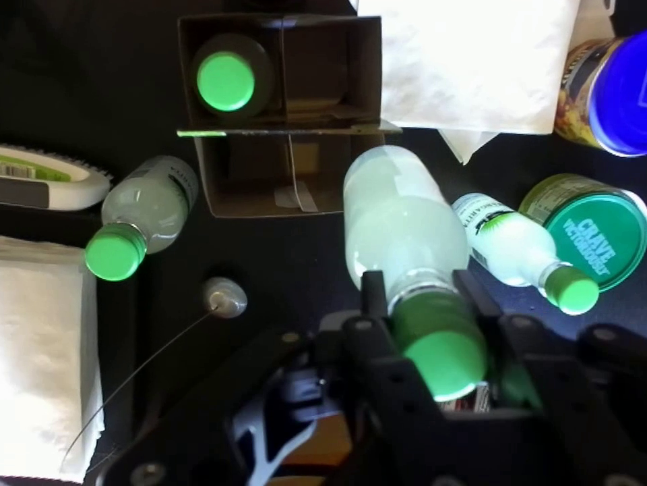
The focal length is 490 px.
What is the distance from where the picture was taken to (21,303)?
0.332 metres

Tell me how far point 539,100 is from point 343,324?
0.352 meters

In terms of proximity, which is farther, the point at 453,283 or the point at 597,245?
the point at 597,245

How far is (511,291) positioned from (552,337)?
0.375 meters

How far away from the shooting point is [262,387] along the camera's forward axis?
10.1cm

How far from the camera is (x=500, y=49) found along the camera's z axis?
0.389 metres

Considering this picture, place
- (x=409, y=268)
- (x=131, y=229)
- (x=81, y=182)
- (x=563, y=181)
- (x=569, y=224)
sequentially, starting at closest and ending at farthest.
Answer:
(x=409, y=268) < (x=131, y=229) < (x=81, y=182) < (x=569, y=224) < (x=563, y=181)

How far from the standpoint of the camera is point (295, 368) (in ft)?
0.367

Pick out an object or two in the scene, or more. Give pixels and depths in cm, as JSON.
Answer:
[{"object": "brush", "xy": [24, 176], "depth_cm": 35.9}, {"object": "standing bottle", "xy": [151, 202], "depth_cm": 30.1}, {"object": "pale green bottle", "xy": [404, 223], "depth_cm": 17.7}, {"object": "capped bottle", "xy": [226, 80], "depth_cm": 24.5}, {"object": "labelled bottle", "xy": [507, 245], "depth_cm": 34.5}, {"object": "drink package", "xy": [328, 71], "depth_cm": 38.2}]

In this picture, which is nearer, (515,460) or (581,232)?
(515,460)

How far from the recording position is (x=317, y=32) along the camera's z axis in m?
0.371

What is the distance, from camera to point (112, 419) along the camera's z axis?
0.422 meters

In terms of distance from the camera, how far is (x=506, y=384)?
0.414ft

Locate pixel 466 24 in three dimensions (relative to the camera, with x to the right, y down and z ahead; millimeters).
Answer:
(110, -168, 381)

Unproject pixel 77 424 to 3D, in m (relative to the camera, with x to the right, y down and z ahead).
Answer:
(-0.178, 0.131, 0.360)

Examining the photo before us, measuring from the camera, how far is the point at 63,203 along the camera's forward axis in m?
0.335

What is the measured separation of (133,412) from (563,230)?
387mm

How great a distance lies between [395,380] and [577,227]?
0.345 meters
